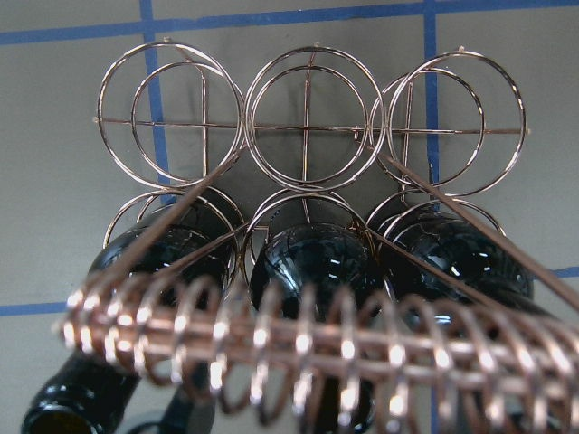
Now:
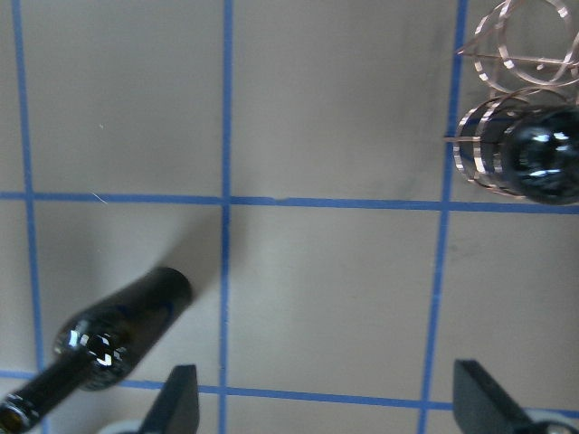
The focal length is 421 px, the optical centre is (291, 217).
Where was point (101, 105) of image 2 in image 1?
out of view
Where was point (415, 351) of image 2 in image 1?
out of view
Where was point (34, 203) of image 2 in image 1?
out of view
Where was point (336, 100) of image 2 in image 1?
[27, 187]
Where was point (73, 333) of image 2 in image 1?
out of view
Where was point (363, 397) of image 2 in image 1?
out of view
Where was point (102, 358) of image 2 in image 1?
out of view
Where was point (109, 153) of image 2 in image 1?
out of view
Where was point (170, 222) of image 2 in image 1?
out of view
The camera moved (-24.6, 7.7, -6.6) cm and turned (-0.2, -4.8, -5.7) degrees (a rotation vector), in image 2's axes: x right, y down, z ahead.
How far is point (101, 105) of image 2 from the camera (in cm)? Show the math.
Match in image 1: out of view, so can't triangulate
Estimated depth ≈ 47.8 cm
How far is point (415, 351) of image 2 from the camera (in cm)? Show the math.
Match in image 1: out of view, so can't triangulate
Estimated depth ≈ 49.2 cm
